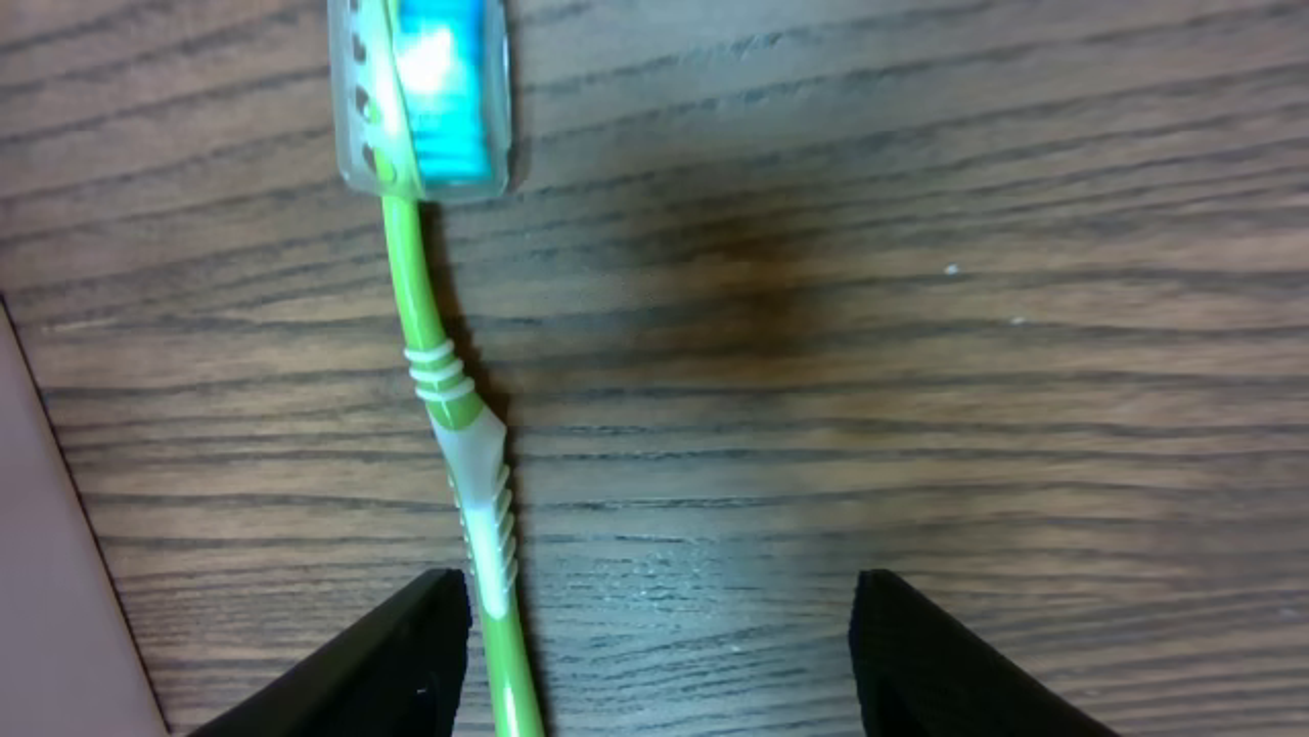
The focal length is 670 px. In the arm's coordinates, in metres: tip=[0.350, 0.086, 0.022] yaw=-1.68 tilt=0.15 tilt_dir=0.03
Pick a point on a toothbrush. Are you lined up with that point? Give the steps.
Toothbrush: pixel (420, 52)
Going straight down, the gripper lands at: (651, 505)
Error right in the image ≈ -0.034 m
Error up in the image ≈ 0.077 m
Image right, in the arm's axes = (cos(yaw), sin(yaw)) = (cos(-1.68), sin(-1.68)) = (-0.109, -0.994)
Image up, in the arm's axes = (-sin(yaw), cos(yaw)) = (0.994, -0.109)
Move = error right × image right + error up × image up = -0.034 × (-0.109, -0.994) + 0.077 × (0.994, -0.109) = (0.080, 0.025) m
Target = tip + move = (0.350, 0.086) + (0.080, 0.025) = (0.430, 0.111) m
Distance to move = √(0.080² + 0.025²) = 0.084 m
Lined up (within 0.02 m)? 0.084 ≥ 0.02, so no
